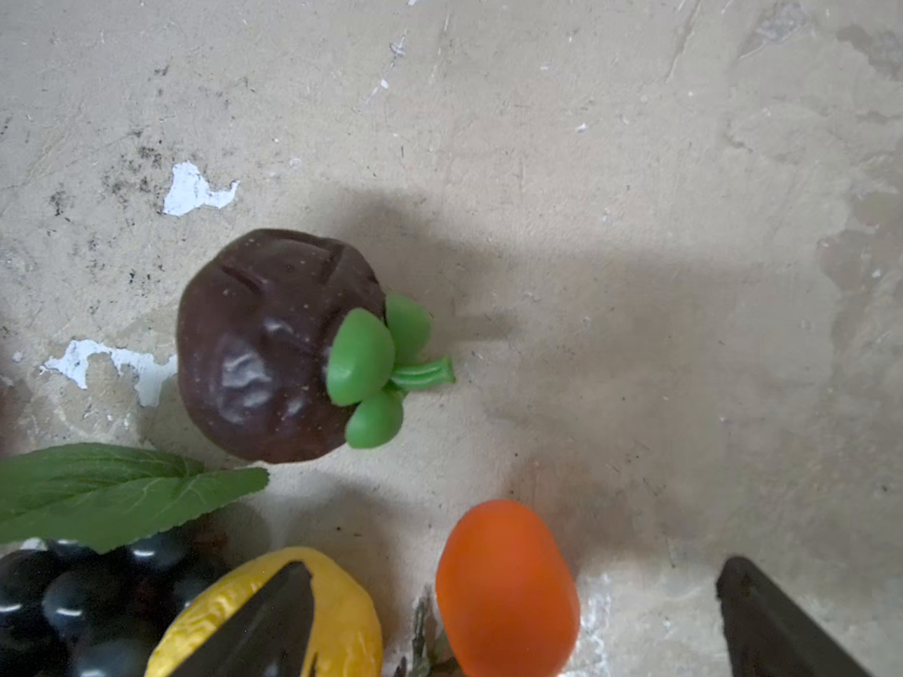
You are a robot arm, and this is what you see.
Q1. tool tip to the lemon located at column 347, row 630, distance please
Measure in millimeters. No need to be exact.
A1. 61

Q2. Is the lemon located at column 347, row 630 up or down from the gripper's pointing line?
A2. down

